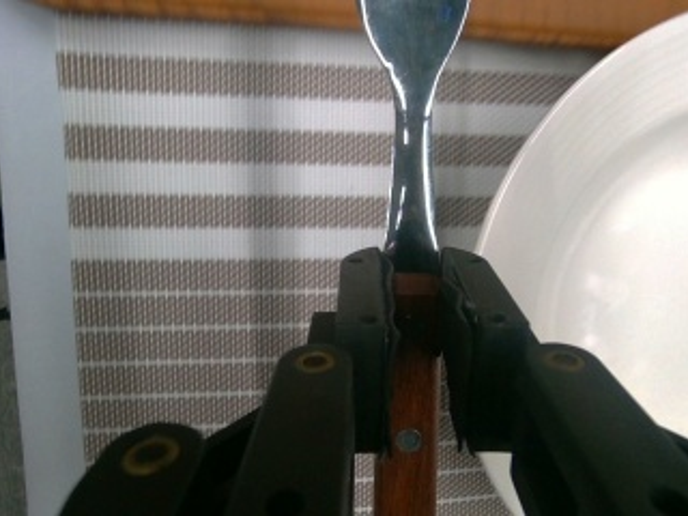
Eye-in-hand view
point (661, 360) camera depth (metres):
0.186
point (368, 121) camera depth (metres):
0.166
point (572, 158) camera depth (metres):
0.144
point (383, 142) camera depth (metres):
0.168
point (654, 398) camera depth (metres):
0.188
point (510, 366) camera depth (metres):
0.075
